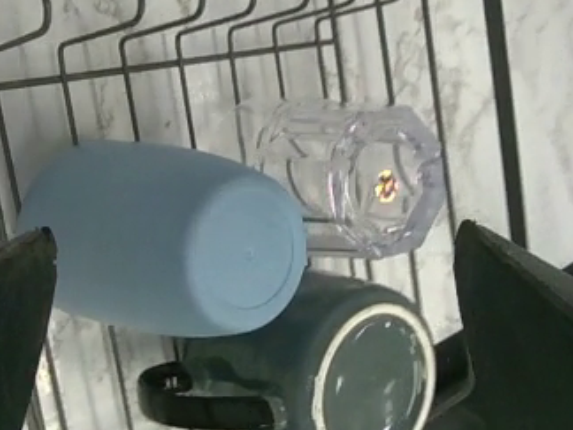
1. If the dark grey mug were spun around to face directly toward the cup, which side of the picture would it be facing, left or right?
Left.
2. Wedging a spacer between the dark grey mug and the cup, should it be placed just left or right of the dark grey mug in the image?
Left.
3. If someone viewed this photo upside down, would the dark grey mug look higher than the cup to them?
Yes.
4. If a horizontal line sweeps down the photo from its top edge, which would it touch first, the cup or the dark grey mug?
The cup.
